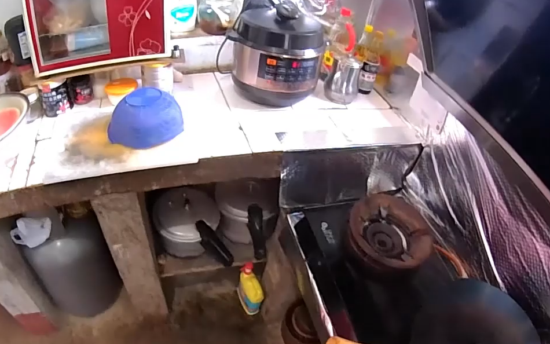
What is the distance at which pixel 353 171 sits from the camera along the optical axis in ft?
3.634

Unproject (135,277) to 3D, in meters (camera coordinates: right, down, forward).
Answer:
(-0.502, 0.369, 1.171)

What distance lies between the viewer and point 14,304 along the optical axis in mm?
1043

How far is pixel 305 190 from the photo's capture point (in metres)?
1.092

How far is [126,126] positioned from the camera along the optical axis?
860 millimetres

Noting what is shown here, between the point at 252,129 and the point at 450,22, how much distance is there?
0.795 metres

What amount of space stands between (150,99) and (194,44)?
41.5cm

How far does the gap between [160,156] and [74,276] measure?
0.701 m

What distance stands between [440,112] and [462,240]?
16.04 inches

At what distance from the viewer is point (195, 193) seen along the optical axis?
1.264 m

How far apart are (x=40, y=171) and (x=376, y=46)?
45.09 inches

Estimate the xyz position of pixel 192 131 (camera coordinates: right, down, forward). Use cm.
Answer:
(-22.5, -11.4, 95.4)

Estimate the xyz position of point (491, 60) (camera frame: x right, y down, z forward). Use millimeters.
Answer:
(772, -428, 1067)

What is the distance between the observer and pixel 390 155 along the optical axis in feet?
3.731

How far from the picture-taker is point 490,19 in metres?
1.022

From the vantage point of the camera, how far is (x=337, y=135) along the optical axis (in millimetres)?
1193

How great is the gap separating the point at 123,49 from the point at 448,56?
3.508 feet

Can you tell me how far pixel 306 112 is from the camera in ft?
3.912
